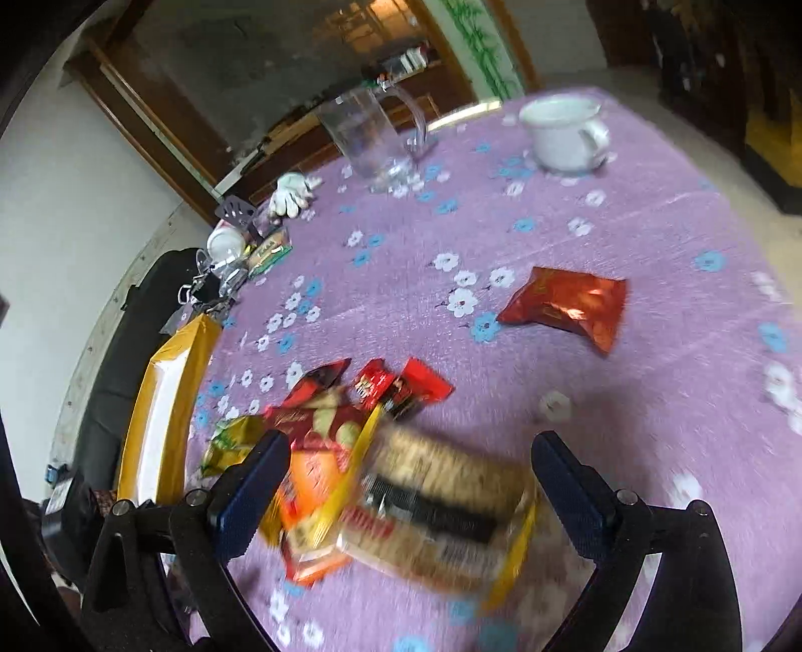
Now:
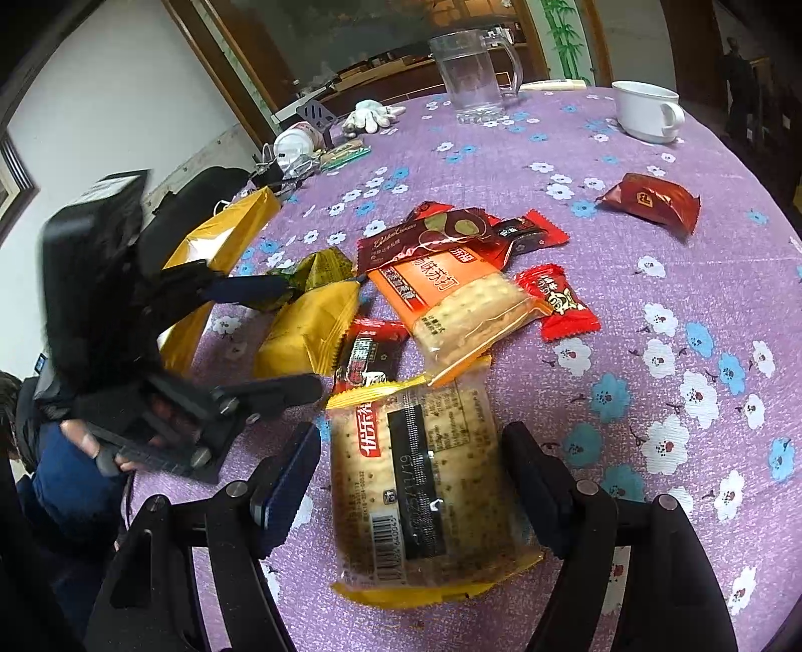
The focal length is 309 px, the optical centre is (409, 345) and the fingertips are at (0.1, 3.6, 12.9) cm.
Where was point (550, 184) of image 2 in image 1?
[452, 292]
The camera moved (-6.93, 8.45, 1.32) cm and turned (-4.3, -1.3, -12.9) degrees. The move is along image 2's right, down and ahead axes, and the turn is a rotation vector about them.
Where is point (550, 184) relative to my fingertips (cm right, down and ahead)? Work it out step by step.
In image 1: (452, 292)
Lens distortion: too large to triangulate
Depth by eye ~ 21.1 cm
Right of the camera ~ 11.6 cm
Down from the camera ~ -13.2 cm
Offset = (right, down, depth) - fingertips = (11.6, -13.2, 21.1) - (0.1, 3.6, 12.9) = (11.5, -16.8, 8.2) cm
Between the fingers? no
